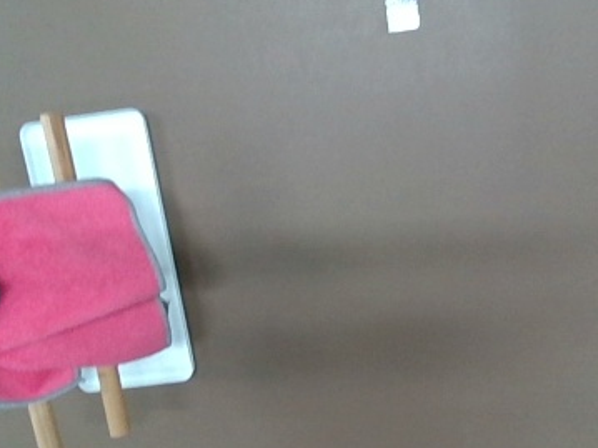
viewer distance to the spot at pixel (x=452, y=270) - 54.9 centimetres
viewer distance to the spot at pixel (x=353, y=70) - 53.0 centimetres
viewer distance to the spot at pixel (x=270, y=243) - 56.4 centimetres
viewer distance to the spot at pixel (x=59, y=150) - 46.7 centimetres
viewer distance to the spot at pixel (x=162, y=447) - 61.0 centimetres
